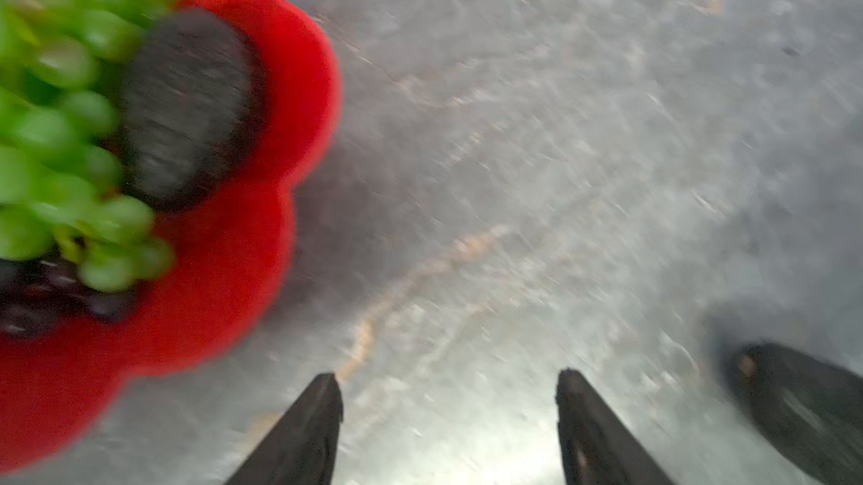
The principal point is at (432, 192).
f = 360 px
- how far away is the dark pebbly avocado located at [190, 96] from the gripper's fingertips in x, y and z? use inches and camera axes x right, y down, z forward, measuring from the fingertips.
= (-4.1, -3.5, 2.3)
